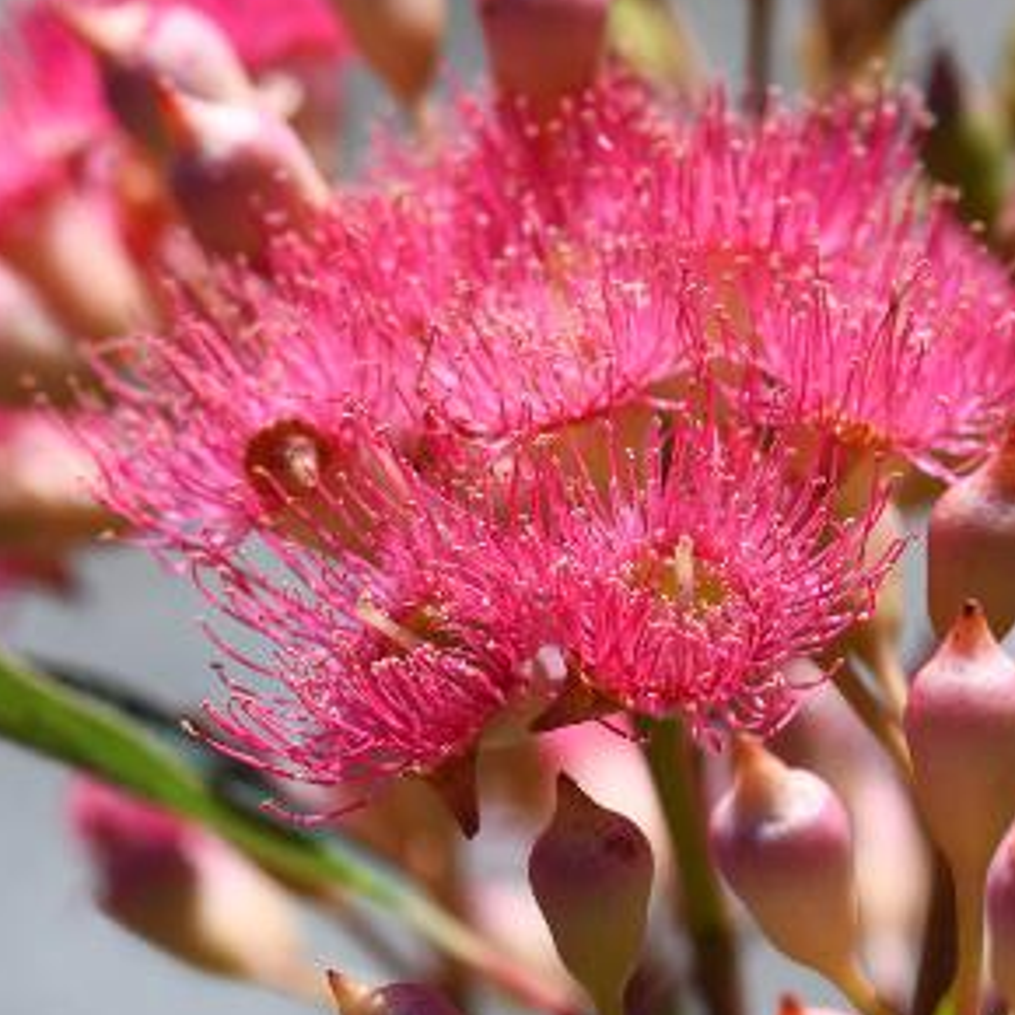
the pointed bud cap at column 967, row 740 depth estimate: 37.7cm
